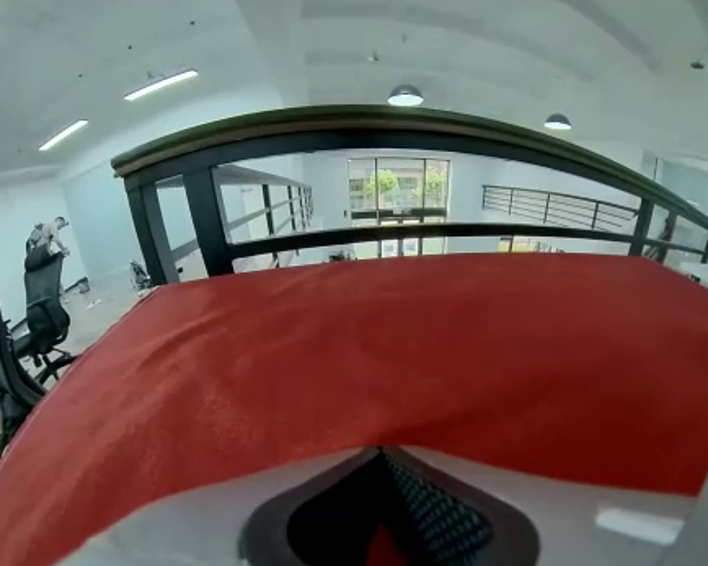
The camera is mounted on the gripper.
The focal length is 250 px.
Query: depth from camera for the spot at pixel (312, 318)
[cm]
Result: 24 centimeters.
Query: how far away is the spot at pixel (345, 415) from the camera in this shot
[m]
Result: 0.13 meters.
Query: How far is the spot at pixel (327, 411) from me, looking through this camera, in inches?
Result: 5 inches.
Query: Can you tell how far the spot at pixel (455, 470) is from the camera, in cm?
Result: 7 centimeters.
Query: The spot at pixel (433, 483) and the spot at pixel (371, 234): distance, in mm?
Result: 525 millimeters.
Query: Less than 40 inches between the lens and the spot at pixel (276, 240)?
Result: Yes.
